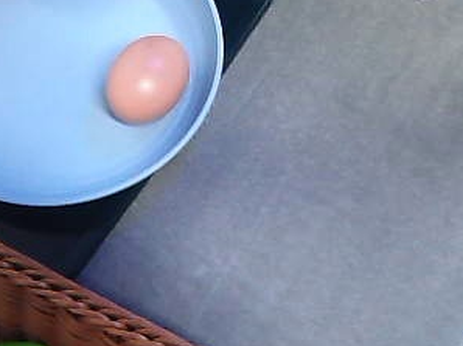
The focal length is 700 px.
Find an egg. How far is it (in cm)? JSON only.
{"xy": [148, 73], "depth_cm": 42.2}
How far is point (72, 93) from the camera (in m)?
0.457
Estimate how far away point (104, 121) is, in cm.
45.1
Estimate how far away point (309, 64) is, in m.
0.477
